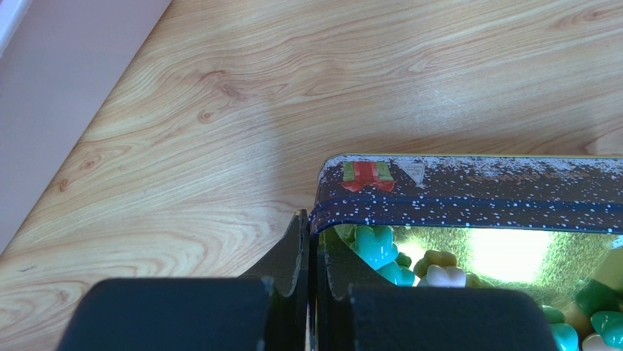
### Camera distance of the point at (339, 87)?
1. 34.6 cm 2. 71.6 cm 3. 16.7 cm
3

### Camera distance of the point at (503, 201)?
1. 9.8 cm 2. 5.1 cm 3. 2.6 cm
1

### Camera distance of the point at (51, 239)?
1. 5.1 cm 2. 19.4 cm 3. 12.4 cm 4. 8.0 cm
2

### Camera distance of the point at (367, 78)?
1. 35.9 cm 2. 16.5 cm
2

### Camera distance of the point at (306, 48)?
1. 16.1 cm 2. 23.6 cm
1

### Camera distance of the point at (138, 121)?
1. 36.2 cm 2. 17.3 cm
2

